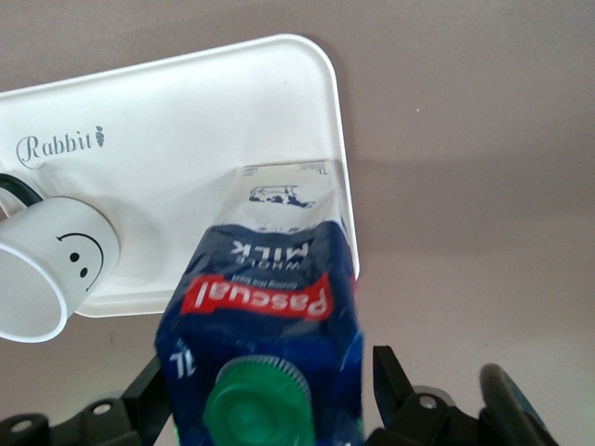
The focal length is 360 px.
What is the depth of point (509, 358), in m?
0.36
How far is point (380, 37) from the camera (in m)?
0.24
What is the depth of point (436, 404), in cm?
10.5
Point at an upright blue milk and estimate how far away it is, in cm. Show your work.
Location: (265, 316)
Edges: (167, 307), (354, 304)
Apparent span = sqrt((354 - 167)**2 + (307 - 304)**2) = 187 px
Real span ~ 6.0 cm
Distance from the camera = focal length * real span / apparent span = 360 * 6.0 / 187 = 11.6 cm
